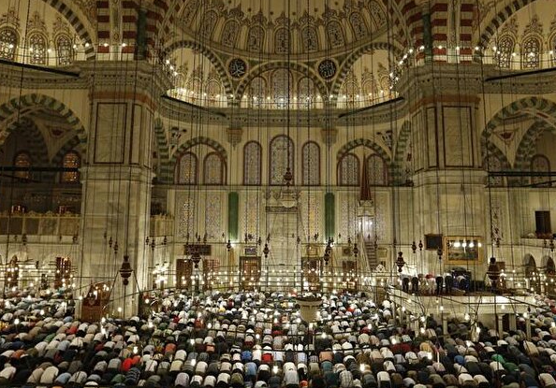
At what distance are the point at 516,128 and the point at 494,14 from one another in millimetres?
7450

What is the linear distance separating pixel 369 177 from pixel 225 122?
7.76m

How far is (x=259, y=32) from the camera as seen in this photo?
23.1m

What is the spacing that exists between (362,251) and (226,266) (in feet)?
20.5

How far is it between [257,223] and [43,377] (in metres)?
14.9

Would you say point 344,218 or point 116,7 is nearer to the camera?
point 116,7

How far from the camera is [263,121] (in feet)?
76.6

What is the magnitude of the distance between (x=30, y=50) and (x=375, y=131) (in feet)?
51.7

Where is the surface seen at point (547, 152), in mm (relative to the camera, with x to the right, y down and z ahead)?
(13507, -2080, 22918)

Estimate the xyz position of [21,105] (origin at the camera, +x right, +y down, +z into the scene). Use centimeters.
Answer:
(-990, -347, 1813)

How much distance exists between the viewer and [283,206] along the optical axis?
75.5ft

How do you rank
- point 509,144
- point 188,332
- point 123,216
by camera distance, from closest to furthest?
point 188,332 < point 123,216 < point 509,144

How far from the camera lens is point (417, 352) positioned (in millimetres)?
10802

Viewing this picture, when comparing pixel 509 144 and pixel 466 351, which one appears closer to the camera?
pixel 466 351

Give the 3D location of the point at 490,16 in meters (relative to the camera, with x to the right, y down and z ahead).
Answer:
(7.64, -6.37, 16.04)

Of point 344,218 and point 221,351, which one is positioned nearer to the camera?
point 221,351

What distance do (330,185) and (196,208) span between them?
22.0ft

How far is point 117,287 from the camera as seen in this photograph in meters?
15.3

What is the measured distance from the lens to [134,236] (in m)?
15.4

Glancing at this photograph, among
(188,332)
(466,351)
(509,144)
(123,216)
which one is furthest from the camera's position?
(509,144)

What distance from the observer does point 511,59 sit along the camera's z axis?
61.2ft

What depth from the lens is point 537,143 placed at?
23.0 meters

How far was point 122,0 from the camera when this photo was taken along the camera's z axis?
15478mm
